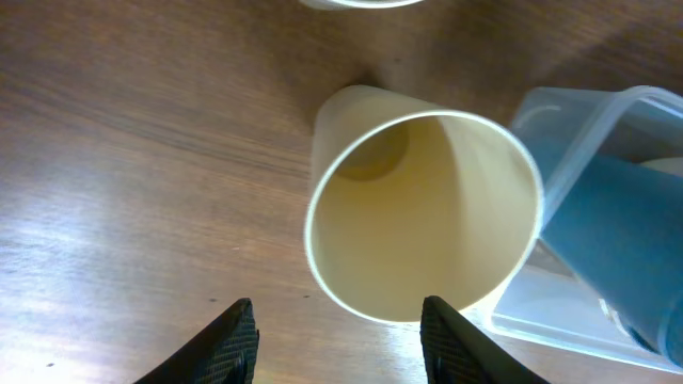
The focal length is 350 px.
What's the distance between the gripper's fingertips and the cup near (423,214)? Roughly is fine.
Answer: 0.13 m
